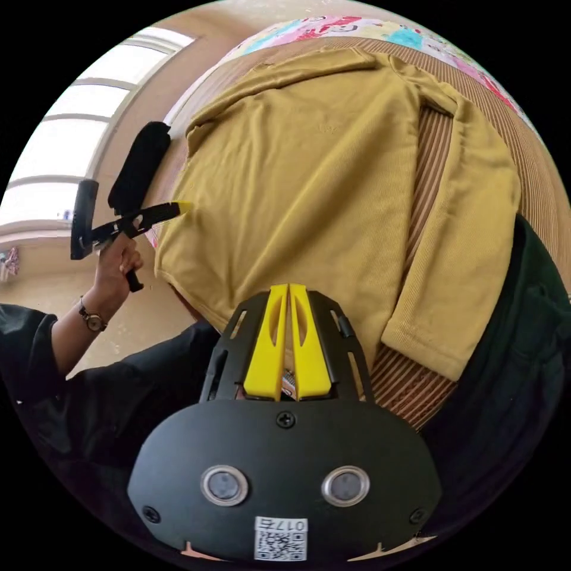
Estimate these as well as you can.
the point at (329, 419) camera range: 4 centimetres.
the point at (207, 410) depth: 4 centimetres.
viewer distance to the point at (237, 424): 4 centimetres.
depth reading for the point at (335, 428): 4 centimetres.
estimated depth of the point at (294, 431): 4 centimetres.
